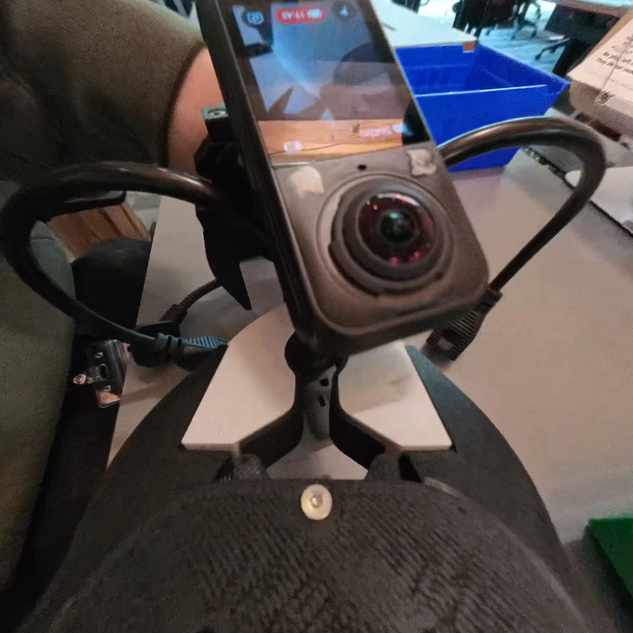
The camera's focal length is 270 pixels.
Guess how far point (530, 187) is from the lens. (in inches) Approximately 15.3 in
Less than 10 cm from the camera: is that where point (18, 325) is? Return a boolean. False
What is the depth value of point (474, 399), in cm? Approximately 21.4 cm
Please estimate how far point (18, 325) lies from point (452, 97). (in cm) Approximately 51.1 cm
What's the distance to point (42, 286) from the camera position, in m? Approximately 0.109 m
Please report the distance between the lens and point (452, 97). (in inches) Approximately 12.5 in
